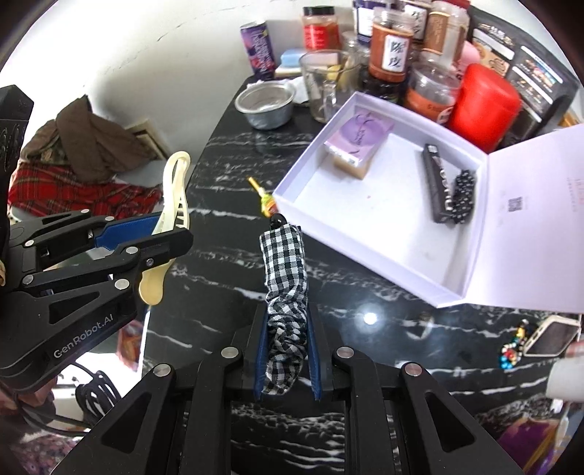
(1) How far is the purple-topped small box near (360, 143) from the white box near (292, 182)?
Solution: Around 9.3 cm
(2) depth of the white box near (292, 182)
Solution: Around 24.9 cm
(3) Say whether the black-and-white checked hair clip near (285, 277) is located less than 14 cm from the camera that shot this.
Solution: Yep
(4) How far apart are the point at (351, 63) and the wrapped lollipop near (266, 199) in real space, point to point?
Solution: Around 32.5 cm
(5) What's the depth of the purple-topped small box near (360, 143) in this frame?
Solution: Around 23.0 cm
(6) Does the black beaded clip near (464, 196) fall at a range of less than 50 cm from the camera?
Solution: Yep
